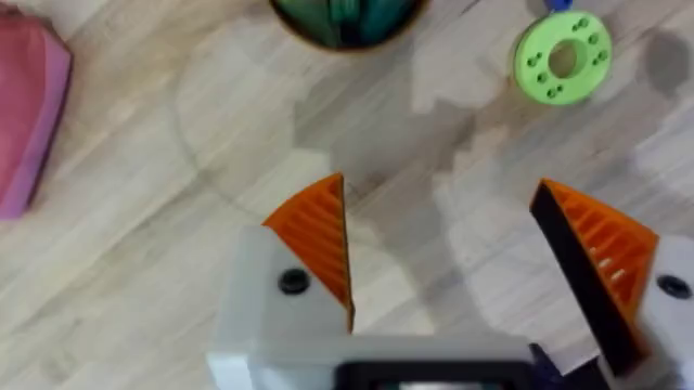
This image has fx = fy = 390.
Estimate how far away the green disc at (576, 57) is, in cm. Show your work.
True span ≈ 9.0 cm
Opposite edges: (515, 57), (611, 57)
Span in the image = 611 − 515 = 96 px
Distance = focal length × true span ÷ span in the image = 390 × 9.0 ÷ 96 = 36.6 cm
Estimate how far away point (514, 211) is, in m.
0.45
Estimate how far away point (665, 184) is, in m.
0.44
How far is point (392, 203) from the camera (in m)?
0.44
